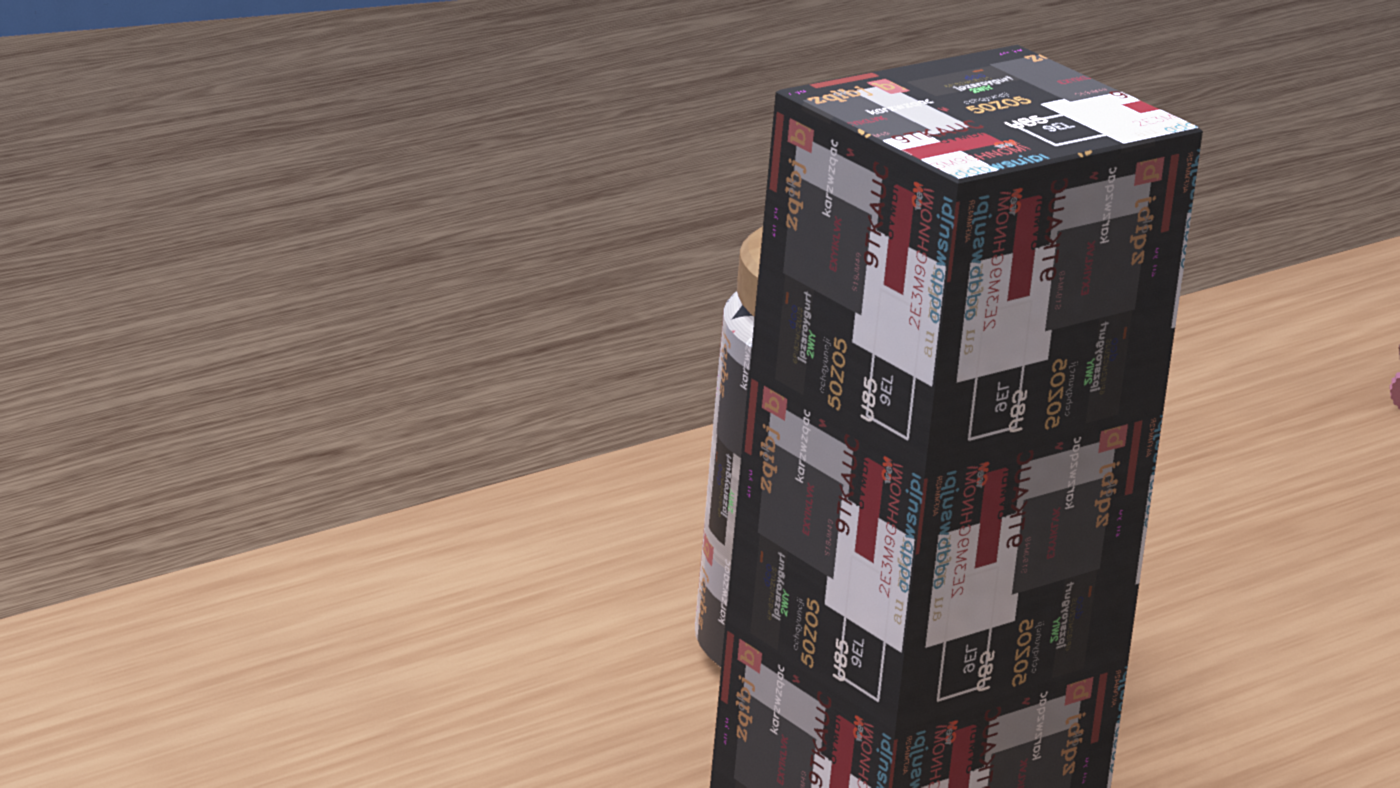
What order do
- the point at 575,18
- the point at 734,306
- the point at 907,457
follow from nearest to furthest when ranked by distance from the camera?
1. the point at 907,457
2. the point at 734,306
3. the point at 575,18

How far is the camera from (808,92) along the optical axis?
0.972 meters

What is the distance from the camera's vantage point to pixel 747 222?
3.235 meters

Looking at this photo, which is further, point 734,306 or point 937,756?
point 734,306

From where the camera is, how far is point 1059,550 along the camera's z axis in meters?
0.997

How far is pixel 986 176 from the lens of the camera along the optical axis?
3.058ft

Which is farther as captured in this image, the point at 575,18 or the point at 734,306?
the point at 575,18

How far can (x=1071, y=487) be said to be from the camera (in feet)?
3.252

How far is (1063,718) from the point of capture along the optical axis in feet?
3.355

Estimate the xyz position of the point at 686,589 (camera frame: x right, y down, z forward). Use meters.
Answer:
(-0.004, 0.057, 1.184)

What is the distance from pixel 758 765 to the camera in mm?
1031

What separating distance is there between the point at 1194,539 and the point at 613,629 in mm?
196

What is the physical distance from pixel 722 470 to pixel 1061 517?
0.476 feet

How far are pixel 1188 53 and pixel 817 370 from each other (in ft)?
9.106

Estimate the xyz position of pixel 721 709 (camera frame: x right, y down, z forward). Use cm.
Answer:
(0.5, 8.0, 103.9)

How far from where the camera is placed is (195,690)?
3.622 ft

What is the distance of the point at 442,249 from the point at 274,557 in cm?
195.8

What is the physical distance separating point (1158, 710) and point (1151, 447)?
0.509ft

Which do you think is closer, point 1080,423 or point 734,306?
point 1080,423

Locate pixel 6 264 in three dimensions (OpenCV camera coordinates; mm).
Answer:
(-515, -96, 3034)

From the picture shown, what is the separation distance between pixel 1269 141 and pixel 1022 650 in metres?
2.556

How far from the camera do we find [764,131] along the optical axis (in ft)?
11.252

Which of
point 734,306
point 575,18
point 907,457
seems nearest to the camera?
point 907,457
